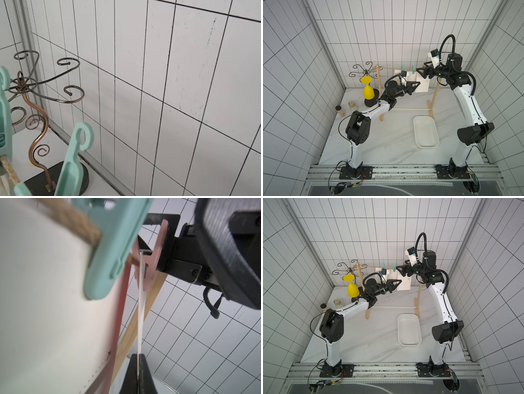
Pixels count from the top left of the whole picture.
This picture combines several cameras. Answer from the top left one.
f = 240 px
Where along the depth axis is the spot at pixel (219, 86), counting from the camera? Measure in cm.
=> 36.8
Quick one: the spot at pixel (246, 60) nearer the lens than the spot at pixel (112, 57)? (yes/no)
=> yes
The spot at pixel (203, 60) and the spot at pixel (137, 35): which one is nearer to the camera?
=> spot at pixel (203, 60)
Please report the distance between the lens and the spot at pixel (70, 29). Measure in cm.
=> 59.1
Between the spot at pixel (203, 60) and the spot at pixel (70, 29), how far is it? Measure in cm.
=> 35.1
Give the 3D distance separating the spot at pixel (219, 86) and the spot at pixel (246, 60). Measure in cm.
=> 5.2
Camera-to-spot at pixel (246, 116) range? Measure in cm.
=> 35.7
